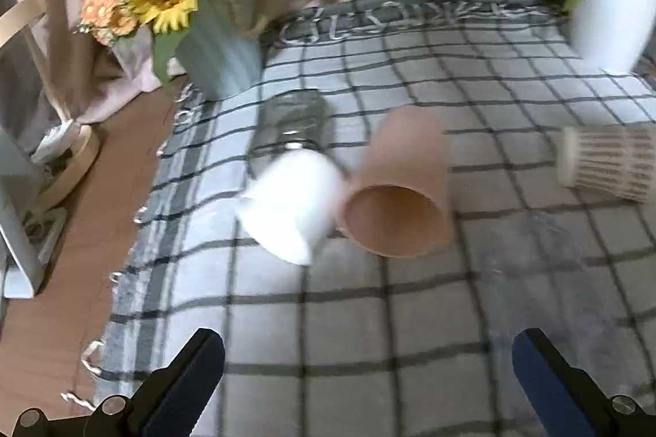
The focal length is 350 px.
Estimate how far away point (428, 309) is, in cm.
22.4
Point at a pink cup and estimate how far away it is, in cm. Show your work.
Location: (393, 207)
Edges: (389, 112), (396, 256)
Apparent size = sqrt((396 - 389)^2 + (256 - 112)^2) = 144 px
Real size: about 10.9 cm
Depth = focal length * real size / apparent size = 350 * 10.9 / 144 = 26.5 cm
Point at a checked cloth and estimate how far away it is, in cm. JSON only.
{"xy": [354, 407], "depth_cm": 19.3}
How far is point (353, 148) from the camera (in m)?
0.323
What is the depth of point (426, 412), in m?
0.185
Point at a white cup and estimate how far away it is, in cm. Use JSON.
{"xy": [284, 210], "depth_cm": 21.3}
